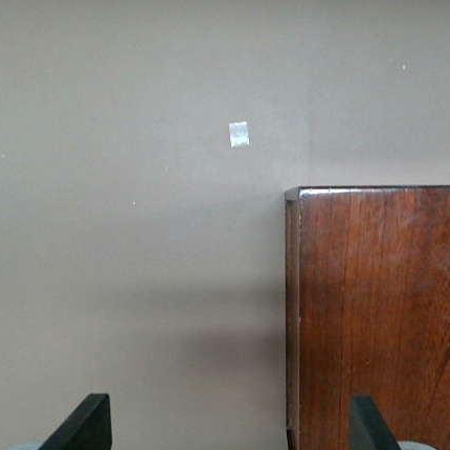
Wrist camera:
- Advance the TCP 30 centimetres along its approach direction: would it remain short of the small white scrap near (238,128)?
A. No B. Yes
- B.
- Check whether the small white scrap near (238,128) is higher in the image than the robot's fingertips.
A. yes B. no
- A.
